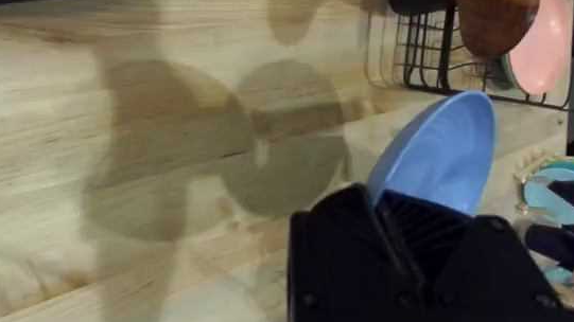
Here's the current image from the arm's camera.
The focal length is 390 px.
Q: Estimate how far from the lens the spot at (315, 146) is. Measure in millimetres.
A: around 496 millimetres
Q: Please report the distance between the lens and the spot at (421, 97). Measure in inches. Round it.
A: around 23 inches
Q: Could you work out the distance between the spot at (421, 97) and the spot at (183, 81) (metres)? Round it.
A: around 0.36 metres
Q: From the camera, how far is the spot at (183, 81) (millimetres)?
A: around 400 millimetres
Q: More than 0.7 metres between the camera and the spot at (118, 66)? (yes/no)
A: no
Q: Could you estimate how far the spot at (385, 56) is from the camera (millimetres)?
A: around 535 millimetres
